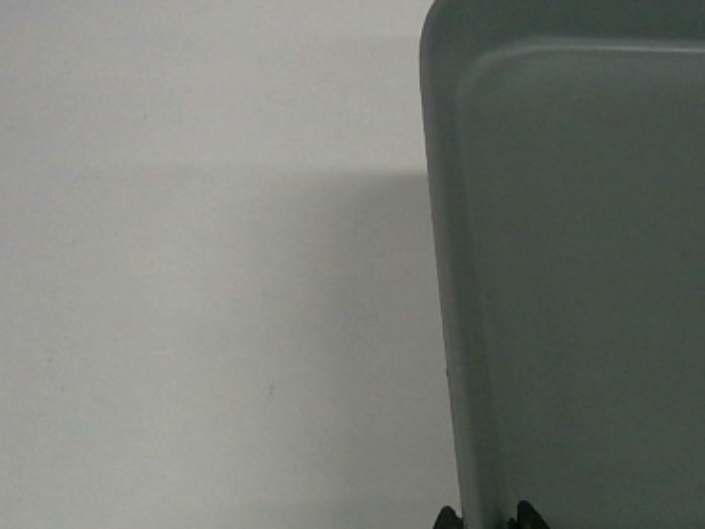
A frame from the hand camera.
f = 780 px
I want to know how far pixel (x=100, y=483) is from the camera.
The camera is 6.6 inches from pixel (x=100, y=483).
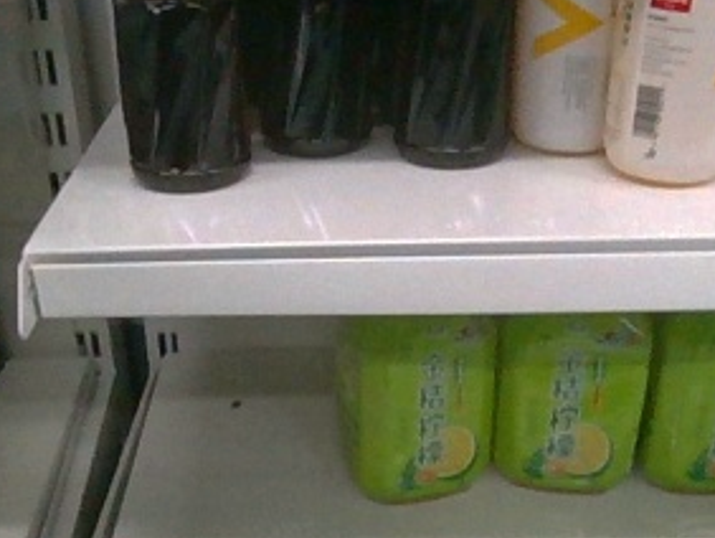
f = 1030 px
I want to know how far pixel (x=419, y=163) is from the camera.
The camera is 22.3 inches from pixel (x=419, y=163).
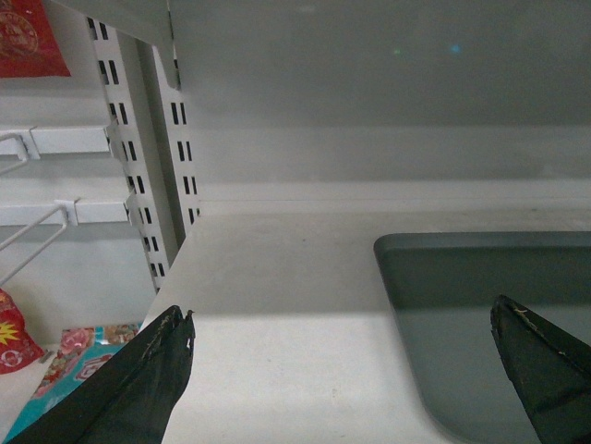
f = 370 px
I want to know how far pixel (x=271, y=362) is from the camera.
The camera is 11.9 inches from pixel (x=271, y=362).
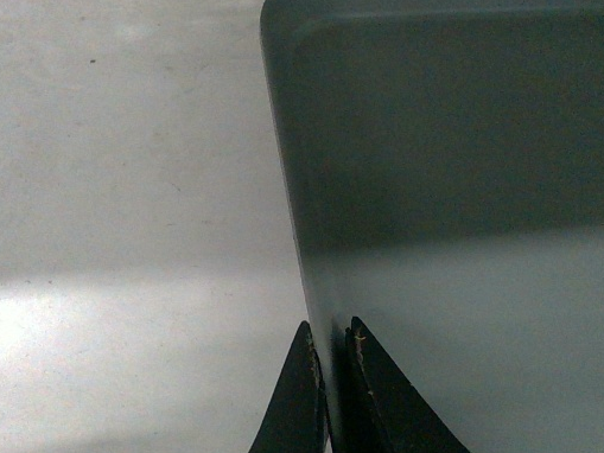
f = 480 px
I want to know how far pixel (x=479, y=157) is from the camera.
The camera is 5.4 inches from pixel (x=479, y=157).
